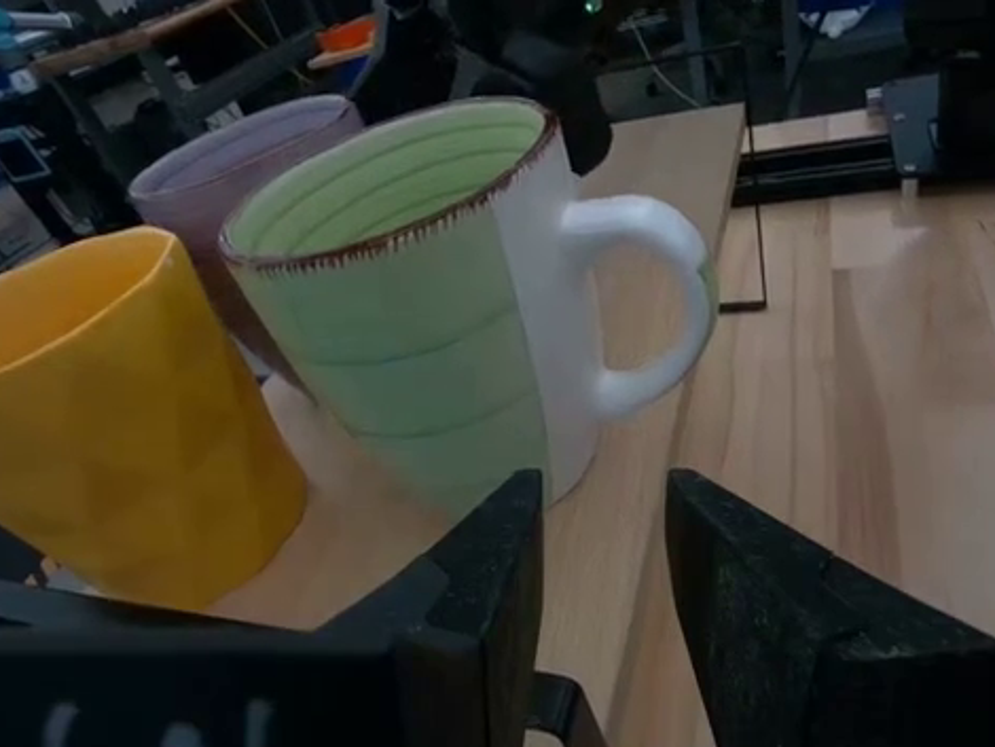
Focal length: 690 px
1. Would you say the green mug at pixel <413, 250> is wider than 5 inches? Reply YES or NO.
NO.
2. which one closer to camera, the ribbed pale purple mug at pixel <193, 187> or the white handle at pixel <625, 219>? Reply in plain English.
The white handle is nearer the lens.
